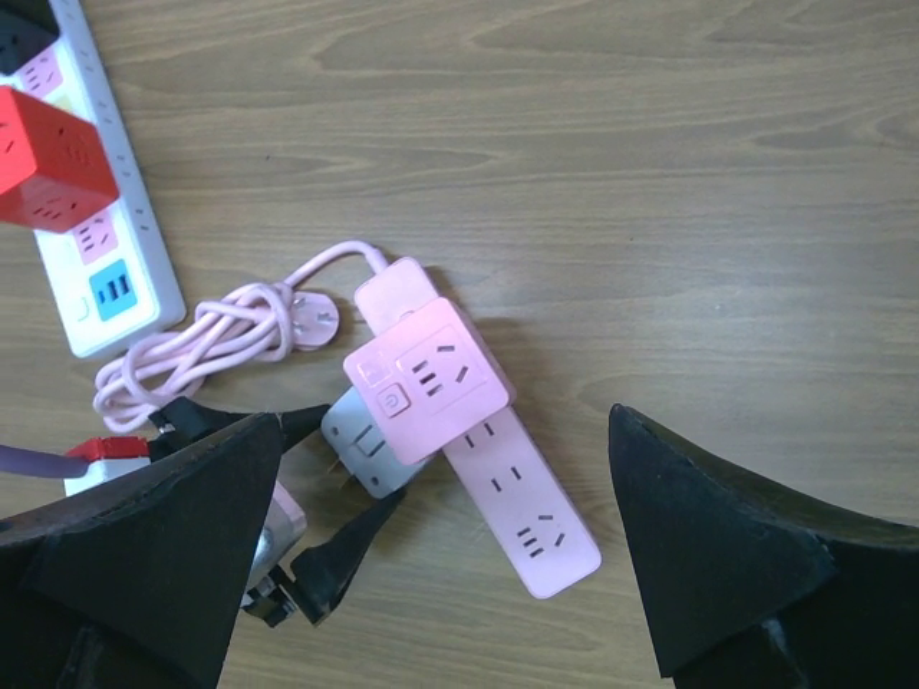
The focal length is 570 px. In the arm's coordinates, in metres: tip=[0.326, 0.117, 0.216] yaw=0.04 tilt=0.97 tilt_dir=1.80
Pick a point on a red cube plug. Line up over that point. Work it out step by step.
Red cube plug: at (59, 183)
Going straight down, the gripper lands at: (539, 401)
Error right in the image ≈ -0.273 m
Error up in the image ≈ 0.133 m
Image right, in the arm's axes = (cos(yaw), sin(yaw)) = (cos(0.04), sin(0.04)) = (0.999, 0.040)
Image up, in the arm's axes = (-sin(yaw), cos(yaw)) = (-0.040, 0.999)
Move = error right · image right + error up · image up = -0.273 · (0.999, 0.040) + 0.133 · (-0.040, 0.999) = (-0.278, 0.122) m
Goal = tip + move = (0.326, 0.117) + (-0.278, 0.122) = (0.048, 0.239) m
Length of the move = √((-0.278)² + 0.122²) = 0.304 m
Lined up before the move (within 0.02 m)? 0.304 ≥ 0.02, so no
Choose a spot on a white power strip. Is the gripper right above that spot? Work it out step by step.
White power strip: at (106, 266)
Going straight down, the gripper lands at: (539, 401)
Error right in the image ≈ -0.283 m
Error up in the image ≈ 0.092 m
Image right, in the arm's axes = (cos(yaw), sin(yaw)) = (cos(0.04), sin(0.04)) = (0.999, 0.040)
Image up, in the arm's axes = (-sin(yaw), cos(yaw)) = (-0.040, 0.999)
Move = error right · image right + error up · image up = -0.283 · (0.999, 0.040) + 0.092 · (-0.040, 0.999) = (-0.286, 0.081) m
Goal = tip + move = (0.326, 0.117) + (-0.286, 0.081) = (0.040, 0.198) m
Length of the move = √((-0.286)² + 0.081²) = 0.297 m
Lined up (within 0.02 m)? 0.297 ≥ 0.02, so no
